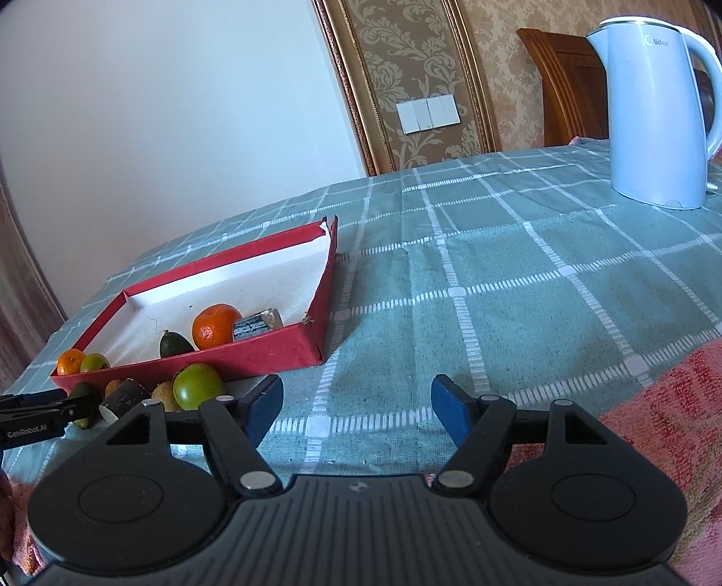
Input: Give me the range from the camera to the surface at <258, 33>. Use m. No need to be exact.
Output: 0.69 m, roughly.
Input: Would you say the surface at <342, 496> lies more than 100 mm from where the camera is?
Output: no
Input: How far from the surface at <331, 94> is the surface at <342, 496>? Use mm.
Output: Around 982 mm.
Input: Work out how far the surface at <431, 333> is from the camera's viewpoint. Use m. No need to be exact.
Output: I'd say 0.21 m.
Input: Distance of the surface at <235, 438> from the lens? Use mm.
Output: Around 71 mm.
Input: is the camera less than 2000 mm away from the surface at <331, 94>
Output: yes
